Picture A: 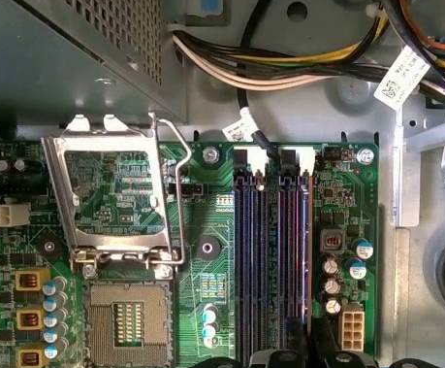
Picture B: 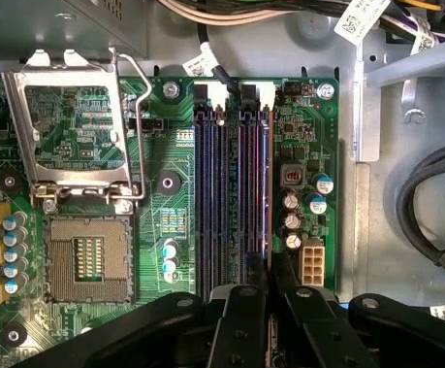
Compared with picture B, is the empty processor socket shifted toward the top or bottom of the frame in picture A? bottom
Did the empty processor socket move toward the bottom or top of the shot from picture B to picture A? bottom
